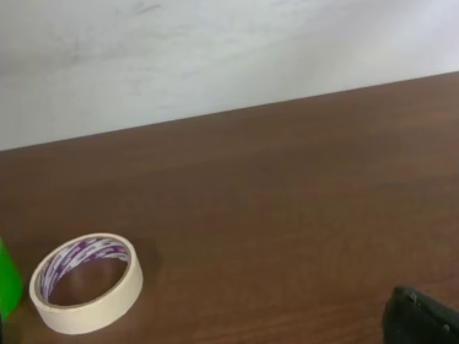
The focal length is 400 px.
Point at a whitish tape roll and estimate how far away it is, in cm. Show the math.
Pixel: (80, 318)
Opposite edges: (37, 308), (137, 258)
Size in pixels = sqrt((137 - 37)^2 + (308 - 258)^2) = 112 px
Actual size: about 8.4 cm
Distance = focal length * actual size / size in pixels = 400 * 8.4 / 112 = 30.0 cm
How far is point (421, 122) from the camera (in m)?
0.49
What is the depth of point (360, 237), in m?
0.34
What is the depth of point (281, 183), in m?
0.43
